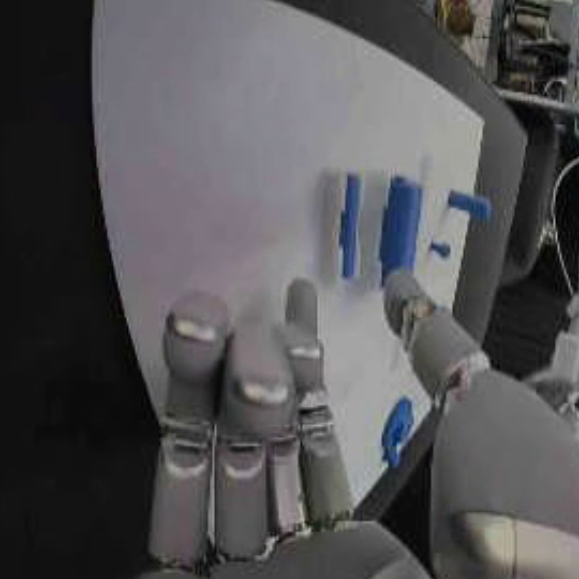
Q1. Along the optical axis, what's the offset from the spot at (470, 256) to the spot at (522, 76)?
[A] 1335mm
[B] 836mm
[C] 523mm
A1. C

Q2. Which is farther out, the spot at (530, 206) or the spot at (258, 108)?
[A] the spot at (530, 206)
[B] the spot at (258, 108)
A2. A

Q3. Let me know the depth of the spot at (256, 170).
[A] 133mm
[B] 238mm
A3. A

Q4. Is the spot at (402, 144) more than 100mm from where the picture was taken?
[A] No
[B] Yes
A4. B

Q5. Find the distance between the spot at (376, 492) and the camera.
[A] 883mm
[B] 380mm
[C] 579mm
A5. B

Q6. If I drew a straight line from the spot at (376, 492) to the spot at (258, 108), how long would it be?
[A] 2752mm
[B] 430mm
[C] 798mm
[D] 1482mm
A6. B

